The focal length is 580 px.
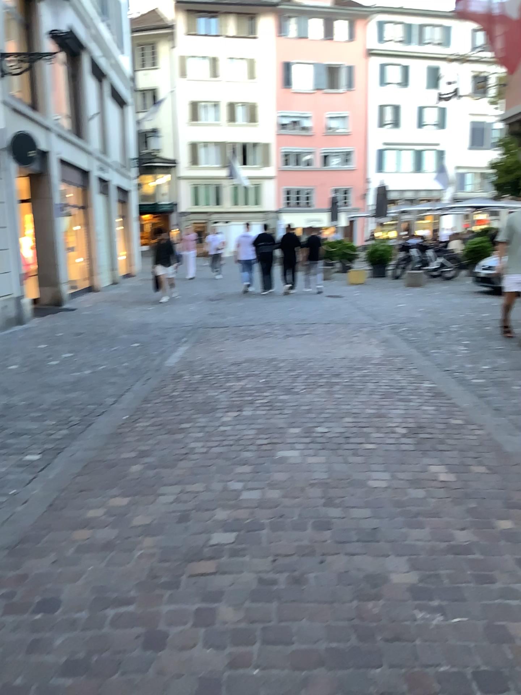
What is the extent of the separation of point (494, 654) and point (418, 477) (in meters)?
1.32

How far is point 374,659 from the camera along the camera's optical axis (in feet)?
5.69

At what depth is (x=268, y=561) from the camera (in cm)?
230

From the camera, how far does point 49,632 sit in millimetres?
1934

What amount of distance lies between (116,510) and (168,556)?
0.57 m

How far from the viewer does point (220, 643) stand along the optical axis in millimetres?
1838

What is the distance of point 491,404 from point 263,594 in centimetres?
293

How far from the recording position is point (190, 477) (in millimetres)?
3168

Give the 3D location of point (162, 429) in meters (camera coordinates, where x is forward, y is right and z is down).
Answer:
(4.04, -0.68, 0.62)

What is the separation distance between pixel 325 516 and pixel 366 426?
4.39 feet

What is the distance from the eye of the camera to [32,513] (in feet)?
9.45

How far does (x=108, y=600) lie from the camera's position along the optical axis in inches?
82.5

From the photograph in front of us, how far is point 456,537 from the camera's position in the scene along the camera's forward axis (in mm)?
2453

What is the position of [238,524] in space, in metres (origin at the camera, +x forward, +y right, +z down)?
(2.62, -0.09, 0.83)

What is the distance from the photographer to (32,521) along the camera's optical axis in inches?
110

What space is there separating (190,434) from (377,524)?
1.66 metres

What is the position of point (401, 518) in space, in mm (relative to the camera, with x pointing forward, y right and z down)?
(2619, 644, 809)
